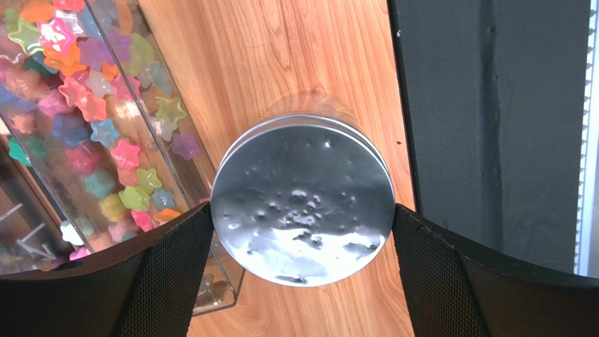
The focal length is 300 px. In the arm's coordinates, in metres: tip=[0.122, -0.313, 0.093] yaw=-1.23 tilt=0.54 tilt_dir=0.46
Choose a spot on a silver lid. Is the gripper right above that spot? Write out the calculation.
Silver lid: pixel (302, 200)
Where the gripper would land: (302, 208)
Error right in the image ≈ 0.002 m
Error up in the image ≈ 0.013 m
Image right, in the arm's axes = (cos(yaw), sin(yaw)) = (cos(-1.23), sin(-1.23)) = (0.334, -0.942)
Image up, in the arm's axes = (-sin(yaw), cos(yaw)) = (0.942, 0.334)
Move = error right × image right + error up × image up = 0.002 × (0.334, -0.942) + 0.013 × (0.942, 0.334) = (0.013, 0.002) m
New position = tip + move = (0.122, -0.313) + (0.013, 0.002) = (0.135, -0.311) m
Distance to move = √(0.013² + 0.002²) = 0.013 m
Lined up (within 0.02 m)? 0.013 < 0.02, so yes
